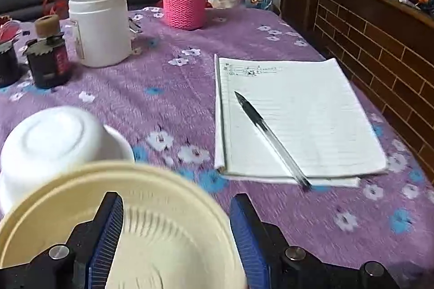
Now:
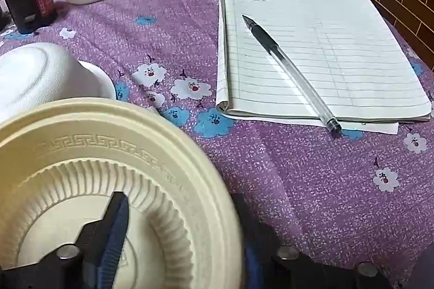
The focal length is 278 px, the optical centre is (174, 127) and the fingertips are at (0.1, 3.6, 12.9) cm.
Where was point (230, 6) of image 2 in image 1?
[224, 82]
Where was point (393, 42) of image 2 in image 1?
[359, 110]
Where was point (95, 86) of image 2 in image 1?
[118, 149]
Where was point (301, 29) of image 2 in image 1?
[282, 103]
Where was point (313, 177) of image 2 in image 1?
[287, 221]
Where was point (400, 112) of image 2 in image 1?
[361, 168]
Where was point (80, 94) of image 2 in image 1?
[111, 156]
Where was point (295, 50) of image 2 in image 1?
[277, 121]
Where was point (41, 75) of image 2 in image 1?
[80, 138]
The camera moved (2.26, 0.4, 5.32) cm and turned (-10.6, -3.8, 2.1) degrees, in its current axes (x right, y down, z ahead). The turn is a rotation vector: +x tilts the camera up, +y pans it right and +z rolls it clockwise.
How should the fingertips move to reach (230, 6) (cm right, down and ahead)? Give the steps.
Same point in image 1: (224, 82)
Lens distortion: too large to triangulate
Depth by eye ≈ 25.0 cm
Right of the camera ≈ 5.5 cm
Down from the camera ≈ -11.9 cm
Offset = (right, down, depth) - fingertips = (5.5, -11.9, 25.0) - (0.1, 3.6, 12.9) = (5.4, -15.5, 12.1) cm
If I closed now, would that point be between the fingertips? no
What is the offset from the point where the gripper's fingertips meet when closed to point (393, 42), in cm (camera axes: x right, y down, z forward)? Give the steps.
Same point in image 1: (359, 110)
Lens distortion: too large to triangulate
Depth by eye ≈ 18.8 cm
Right of the camera ≈ 20.3 cm
Down from the camera ≈ -7.9 cm
Offset = (right, down, depth) - fingertips = (20.3, -7.9, 18.8) - (0.1, 3.6, 12.9) = (20.2, -11.5, 5.9) cm
If I closed now, would that point be between the fingertips? no
